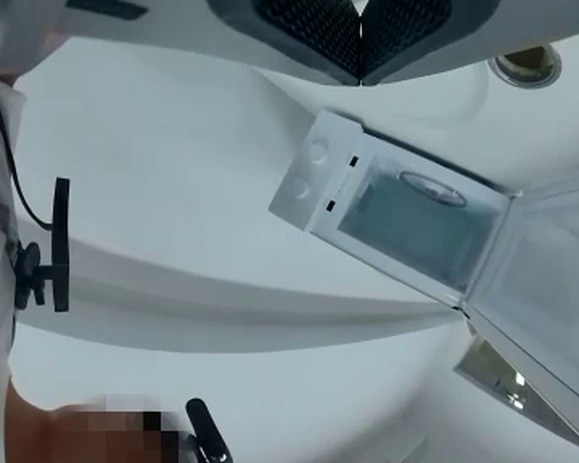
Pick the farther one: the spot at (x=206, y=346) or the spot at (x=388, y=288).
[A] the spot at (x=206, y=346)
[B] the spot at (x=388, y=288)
B
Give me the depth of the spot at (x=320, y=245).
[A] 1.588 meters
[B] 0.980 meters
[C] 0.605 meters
B
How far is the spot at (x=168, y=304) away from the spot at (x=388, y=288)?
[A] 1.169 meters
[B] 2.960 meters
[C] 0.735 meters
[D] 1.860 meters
A
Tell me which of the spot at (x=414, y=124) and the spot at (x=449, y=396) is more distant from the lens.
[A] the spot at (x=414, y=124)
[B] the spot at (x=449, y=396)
B
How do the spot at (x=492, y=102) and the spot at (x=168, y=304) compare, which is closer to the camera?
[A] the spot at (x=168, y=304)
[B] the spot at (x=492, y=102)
B
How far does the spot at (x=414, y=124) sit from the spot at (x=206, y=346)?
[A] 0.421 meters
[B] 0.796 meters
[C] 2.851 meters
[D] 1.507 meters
B
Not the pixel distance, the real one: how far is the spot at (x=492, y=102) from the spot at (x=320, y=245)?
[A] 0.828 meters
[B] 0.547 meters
A
